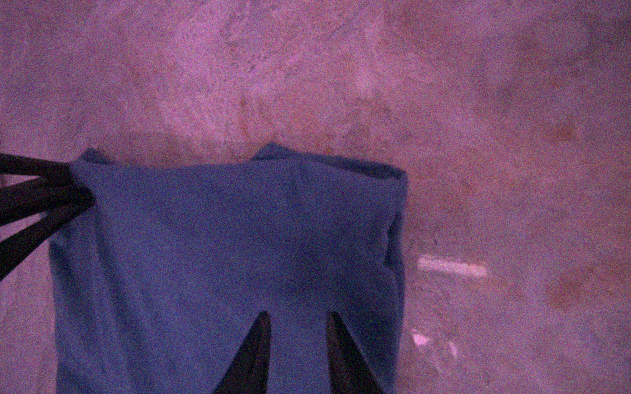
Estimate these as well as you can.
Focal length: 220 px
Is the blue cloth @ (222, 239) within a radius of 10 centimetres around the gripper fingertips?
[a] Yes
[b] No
a
